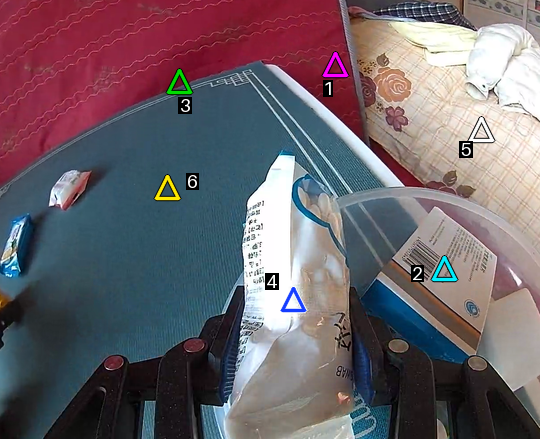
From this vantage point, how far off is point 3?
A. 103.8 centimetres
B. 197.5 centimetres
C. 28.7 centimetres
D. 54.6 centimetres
D.
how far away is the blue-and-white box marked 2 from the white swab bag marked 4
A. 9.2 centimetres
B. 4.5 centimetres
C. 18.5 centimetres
A.
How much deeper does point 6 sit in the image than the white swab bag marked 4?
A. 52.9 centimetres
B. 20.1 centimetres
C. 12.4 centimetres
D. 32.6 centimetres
B.
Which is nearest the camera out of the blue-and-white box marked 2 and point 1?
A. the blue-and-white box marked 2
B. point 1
A.
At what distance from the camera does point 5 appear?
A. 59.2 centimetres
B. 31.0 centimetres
A.
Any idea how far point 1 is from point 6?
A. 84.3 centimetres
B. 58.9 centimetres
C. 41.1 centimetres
B.
